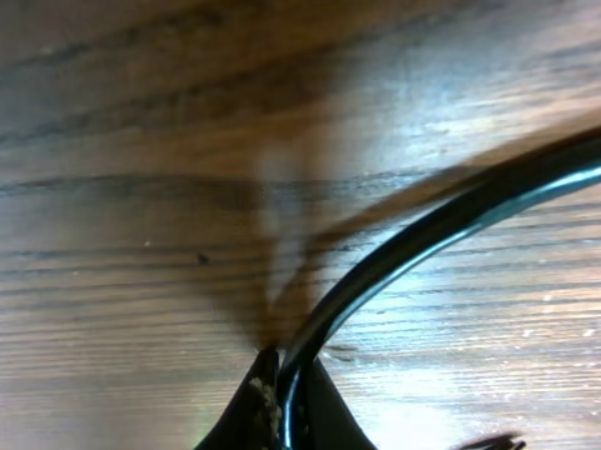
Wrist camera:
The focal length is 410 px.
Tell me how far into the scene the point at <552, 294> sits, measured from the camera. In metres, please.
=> About 0.074 m.
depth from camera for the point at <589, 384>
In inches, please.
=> About 4.3 in.
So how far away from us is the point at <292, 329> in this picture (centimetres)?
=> About 8.5 cm.
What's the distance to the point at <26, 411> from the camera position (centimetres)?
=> About 13.8 cm.
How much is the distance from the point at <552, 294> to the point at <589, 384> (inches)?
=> About 2.3 in.
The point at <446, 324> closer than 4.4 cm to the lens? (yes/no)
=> No.
